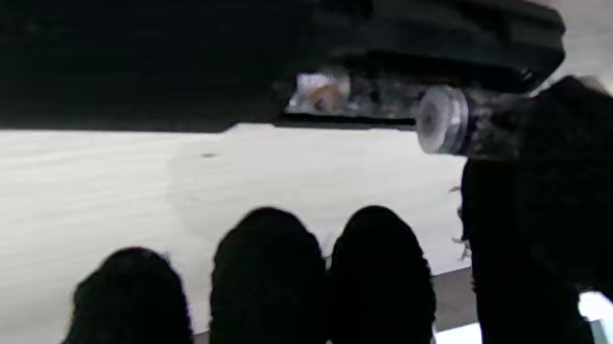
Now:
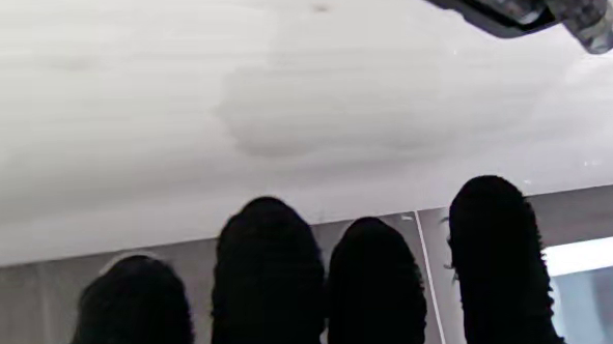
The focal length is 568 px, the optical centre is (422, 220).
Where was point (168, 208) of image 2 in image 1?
hidden
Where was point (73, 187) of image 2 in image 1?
[18, 319]
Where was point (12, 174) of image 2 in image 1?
out of view
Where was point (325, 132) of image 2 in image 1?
hidden
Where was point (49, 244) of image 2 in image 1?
out of view
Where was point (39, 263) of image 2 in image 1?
out of view
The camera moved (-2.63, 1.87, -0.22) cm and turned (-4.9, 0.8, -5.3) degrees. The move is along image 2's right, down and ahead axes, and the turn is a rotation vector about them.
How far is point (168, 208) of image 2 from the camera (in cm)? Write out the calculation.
Match in image 1: hidden, so can't triangulate
Estimated depth ≈ 29.5 cm
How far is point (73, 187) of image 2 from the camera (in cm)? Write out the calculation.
Match in image 1: (18, 319)
Lens distortion: small
With the camera's turn undone = (18, 319) rotated by (4.9, -0.8, 5.3) degrees = (4, 232)
Disparity in x = 4 - 73 = -69 px
Pixels from centre = 4 - 422 = -418 px
Depth = (focal length * move right - pixels from centre * move ahead) / disparity = (568 * (-2.63) - (-418) * (-0.22)) / (-69) = (-1493.84 - 91.96) / (-69) = -1585.8 / (-69) = 23.0 cm
